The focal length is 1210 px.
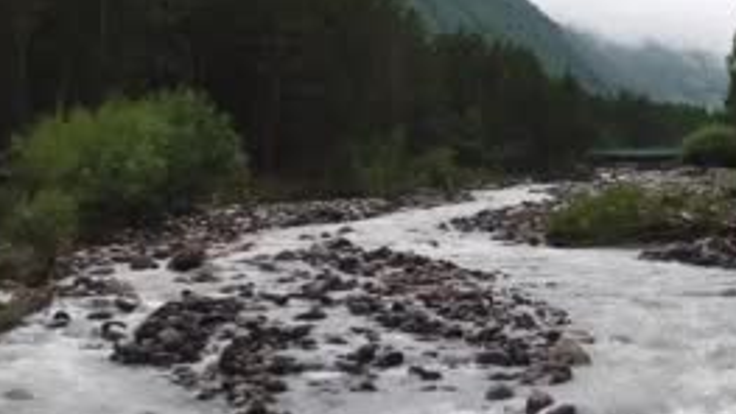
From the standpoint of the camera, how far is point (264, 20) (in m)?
71.4

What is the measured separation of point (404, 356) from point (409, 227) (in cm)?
2814

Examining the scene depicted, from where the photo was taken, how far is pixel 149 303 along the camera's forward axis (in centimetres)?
2347

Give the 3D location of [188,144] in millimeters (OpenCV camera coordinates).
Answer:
(-6645, -2365, 46614)

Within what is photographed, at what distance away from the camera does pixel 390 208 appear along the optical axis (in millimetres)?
60063

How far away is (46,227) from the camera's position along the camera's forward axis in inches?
1233

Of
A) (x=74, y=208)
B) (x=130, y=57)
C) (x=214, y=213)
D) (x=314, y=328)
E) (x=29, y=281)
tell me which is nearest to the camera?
(x=314, y=328)

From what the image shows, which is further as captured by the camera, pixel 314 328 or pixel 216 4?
pixel 216 4

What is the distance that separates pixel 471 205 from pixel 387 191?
6.40 metres

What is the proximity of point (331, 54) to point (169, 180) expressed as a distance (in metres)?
34.4

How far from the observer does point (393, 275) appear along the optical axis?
92.5 feet

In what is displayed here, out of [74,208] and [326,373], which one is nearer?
[326,373]

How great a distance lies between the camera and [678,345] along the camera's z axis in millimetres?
18942

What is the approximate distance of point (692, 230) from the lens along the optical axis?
1575 inches

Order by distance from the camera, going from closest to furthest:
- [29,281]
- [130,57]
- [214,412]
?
[214,412]
[29,281]
[130,57]

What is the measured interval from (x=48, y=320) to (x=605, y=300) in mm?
10800

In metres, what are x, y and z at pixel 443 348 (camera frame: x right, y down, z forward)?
(1.21, 2.24, 19.27)

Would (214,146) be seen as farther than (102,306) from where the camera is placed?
Yes

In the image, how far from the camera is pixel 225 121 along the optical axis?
50531mm

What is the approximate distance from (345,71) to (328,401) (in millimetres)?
65044

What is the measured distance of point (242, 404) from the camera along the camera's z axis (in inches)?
606

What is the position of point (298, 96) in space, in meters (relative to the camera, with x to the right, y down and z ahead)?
(-4.26, -6.86, 76.28)

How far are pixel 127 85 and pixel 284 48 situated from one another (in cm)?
977
